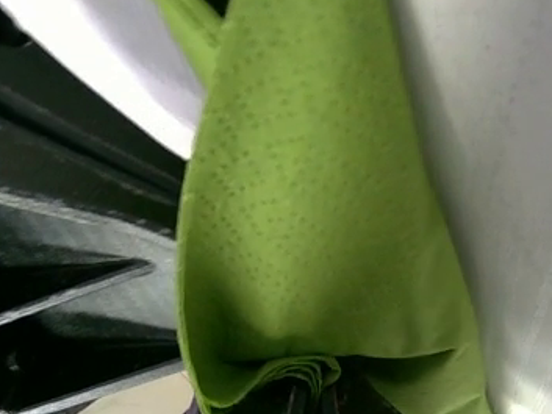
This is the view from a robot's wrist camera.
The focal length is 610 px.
> How far from the camera would you say the surface at x=379, y=49 is? Tell me briefly.
8.7 cm.
> How far into the scene is the surface at x=346, y=182, counting from the camera? Tell me briefly.
9.8 cm from the camera.
> Depth of the surface at x=14, y=356 from the viewer? Answer in a sentence.
It's about 13.1 cm away.
> Could you estimate how far the surface at x=366, y=339 is from the camera? Tell me briefly.
Depth: 11.6 cm.
> I need to know if the surface at x=166, y=210 is closer than 14 cm to the camera. Return a boolean.
True
